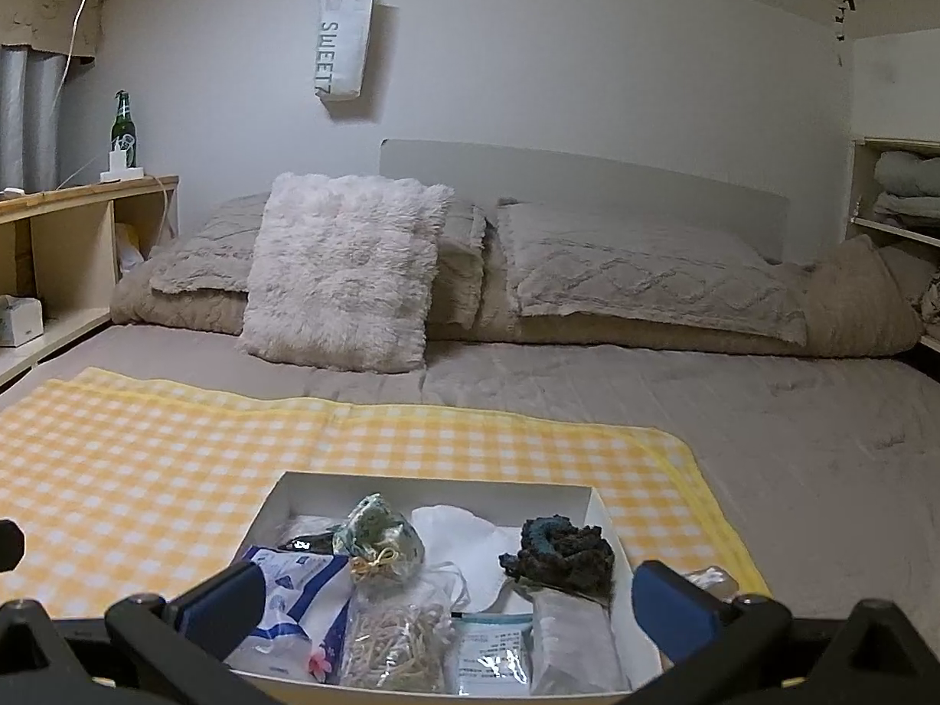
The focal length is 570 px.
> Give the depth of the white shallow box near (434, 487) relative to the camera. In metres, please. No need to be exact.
0.56 metres
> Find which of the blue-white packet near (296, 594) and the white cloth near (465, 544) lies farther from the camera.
the white cloth
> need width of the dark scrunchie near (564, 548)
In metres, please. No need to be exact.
0.08 metres
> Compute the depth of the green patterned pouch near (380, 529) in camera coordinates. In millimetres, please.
483 millimetres
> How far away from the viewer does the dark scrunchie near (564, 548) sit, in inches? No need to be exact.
18 inches
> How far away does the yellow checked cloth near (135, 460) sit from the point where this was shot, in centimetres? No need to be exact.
63 centimetres
